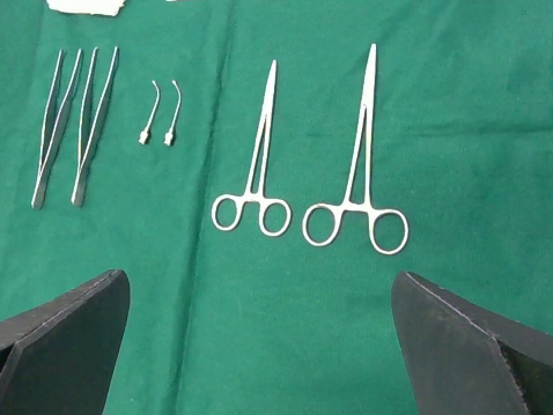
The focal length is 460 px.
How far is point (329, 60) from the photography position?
12.60 inches

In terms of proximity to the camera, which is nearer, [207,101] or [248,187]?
[248,187]

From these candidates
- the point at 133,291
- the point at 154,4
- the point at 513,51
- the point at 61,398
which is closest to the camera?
the point at 61,398

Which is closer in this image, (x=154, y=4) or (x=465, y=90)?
(x=465, y=90)

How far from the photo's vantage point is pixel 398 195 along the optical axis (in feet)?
0.96

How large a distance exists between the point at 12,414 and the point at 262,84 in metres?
0.28

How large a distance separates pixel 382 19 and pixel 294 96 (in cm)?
7.9

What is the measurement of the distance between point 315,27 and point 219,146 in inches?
4.29

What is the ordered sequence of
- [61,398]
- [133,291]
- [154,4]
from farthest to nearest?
[154,4], [133,291], [61,398]

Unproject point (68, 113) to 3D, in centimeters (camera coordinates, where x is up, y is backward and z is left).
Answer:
(7.9, -37.7, 17.4)

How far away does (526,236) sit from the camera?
0.27 m

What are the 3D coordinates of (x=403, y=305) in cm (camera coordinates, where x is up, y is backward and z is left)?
(-3.0, -13.7, -3.8)

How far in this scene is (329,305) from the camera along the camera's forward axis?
291 mm

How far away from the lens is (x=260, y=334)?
30.0cm

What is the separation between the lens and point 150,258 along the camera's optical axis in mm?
331

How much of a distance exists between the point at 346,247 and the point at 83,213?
0.21 metres

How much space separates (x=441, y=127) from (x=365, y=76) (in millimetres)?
61

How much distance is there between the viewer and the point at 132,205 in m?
0.34

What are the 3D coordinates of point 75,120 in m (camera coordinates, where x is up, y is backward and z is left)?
(0.072, -0.373, 0.167)

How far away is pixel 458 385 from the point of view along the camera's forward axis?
98mm

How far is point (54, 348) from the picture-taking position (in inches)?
3.80

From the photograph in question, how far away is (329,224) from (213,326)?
105 mm

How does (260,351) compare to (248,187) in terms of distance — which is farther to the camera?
(248,187)
